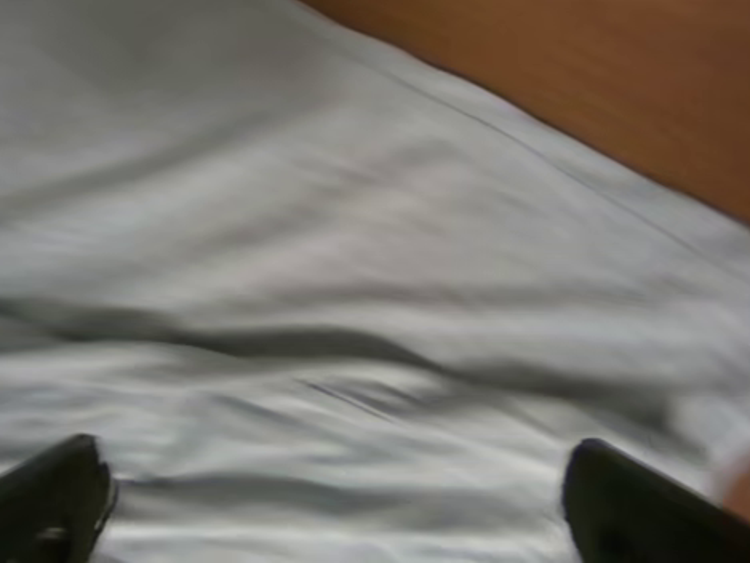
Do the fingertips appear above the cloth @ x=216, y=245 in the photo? no
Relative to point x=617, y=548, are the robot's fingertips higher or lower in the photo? higher
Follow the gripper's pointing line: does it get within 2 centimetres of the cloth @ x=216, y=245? no
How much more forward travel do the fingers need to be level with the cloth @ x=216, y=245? 12.4 centimetres
